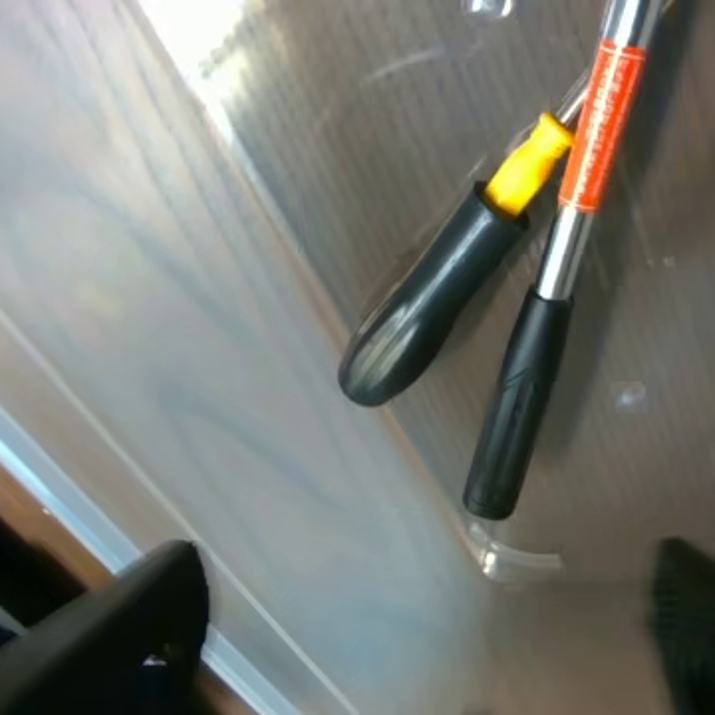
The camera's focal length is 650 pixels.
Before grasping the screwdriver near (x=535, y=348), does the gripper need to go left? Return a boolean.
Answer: false
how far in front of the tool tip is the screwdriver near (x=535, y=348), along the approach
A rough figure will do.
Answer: around 9 cm
